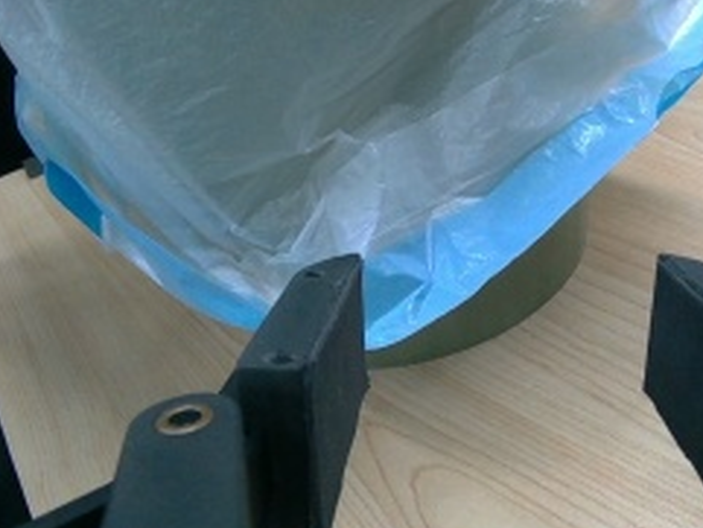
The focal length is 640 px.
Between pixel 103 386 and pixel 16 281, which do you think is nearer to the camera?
pixel 103 386

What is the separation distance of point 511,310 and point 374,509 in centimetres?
8.7

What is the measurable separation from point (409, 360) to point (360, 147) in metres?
0.089

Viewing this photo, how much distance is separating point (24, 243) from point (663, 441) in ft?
1.272

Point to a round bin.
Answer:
(500,304)

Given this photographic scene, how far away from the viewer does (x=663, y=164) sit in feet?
0.961

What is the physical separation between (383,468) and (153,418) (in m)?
0.136

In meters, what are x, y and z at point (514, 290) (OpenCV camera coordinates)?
(0.060, 0.010, 0.227)

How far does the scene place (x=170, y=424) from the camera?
74mm

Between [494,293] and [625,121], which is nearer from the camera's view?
[625,121]

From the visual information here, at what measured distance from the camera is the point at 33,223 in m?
0.452

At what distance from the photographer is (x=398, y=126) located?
176mm

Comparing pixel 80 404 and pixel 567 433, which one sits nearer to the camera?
pixel 567 433

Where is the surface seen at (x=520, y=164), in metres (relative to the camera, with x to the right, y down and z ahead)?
(0.049, -0.029, 0.177)

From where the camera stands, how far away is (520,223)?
0.172m

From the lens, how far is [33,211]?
0.469 m

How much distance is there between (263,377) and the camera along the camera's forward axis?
0.077m

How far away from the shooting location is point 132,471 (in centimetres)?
6.7
